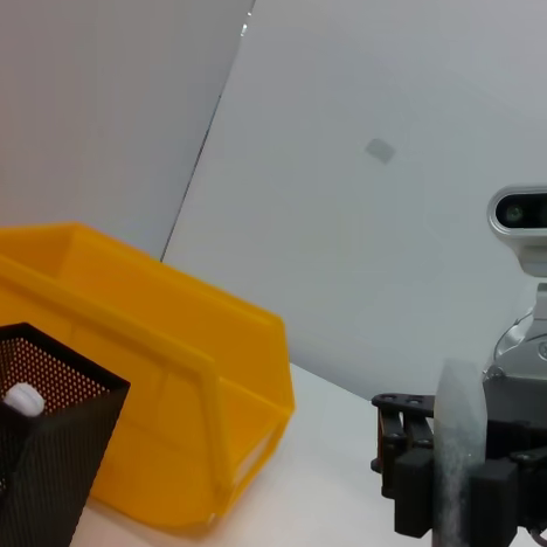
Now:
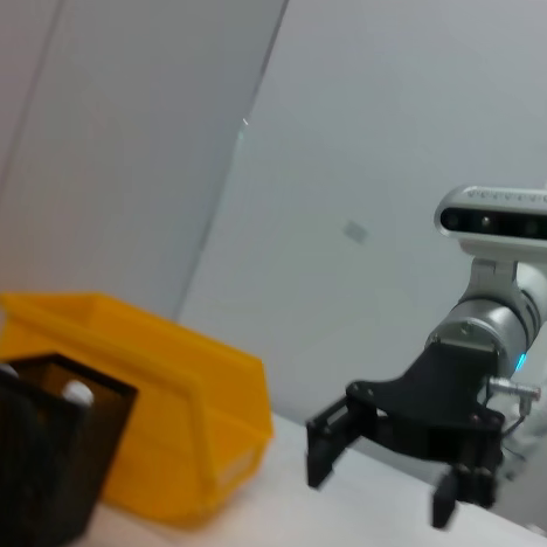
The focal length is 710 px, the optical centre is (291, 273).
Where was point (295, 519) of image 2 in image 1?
[317, 508]
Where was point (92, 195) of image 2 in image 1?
[69, 100]
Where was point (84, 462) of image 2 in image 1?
[63, 484]
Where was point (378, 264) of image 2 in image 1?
[406, 192]
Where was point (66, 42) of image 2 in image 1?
out of view
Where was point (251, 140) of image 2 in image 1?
[261, 35]
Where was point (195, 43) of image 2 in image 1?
out of view
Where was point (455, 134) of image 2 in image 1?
[509, 38]
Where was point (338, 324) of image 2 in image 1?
[355, 259]
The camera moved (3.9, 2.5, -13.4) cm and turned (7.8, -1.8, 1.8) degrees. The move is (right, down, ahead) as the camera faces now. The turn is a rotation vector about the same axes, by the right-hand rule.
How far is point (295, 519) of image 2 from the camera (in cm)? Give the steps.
Same point in image 1: (317, 508)
Lens distortion: small
Without the rotation = (317, 508) rotated by (-7.8, 1.8, -1.8) degrees = (351, 620)
Disparity in y = 620 - 519 = 101 px
Pixels from centre = 620 - 273 = 347 px
Depth = (focal length · move down - pixels from centre · move ahead) / disparity = (710 · 2.5 - 347 · (-13.4)) / 101 = (1775 - (-4649.8)) / 101 = 6424.8 / 101 = 63.6 cm
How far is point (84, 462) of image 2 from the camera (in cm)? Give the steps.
Same point in image 1: (63, 484)
Lens distortion: small
Without the rotation = (63, 484) rotated by (-7.8, 1.8, -1.8) degrees = (85, 599)
Disparity in y = 599 - 462 = 137 px
Pixels from centre = 599 - 273 = 326 px
Depth = (focal length · move down - pixels from centre · move ahead) / disparity = (710 · 2.5 - 326 · (-13.4)) / 137 = (1775 - (-4368.4)) / 137 = 6143.4 / 137 = 44.8 cm
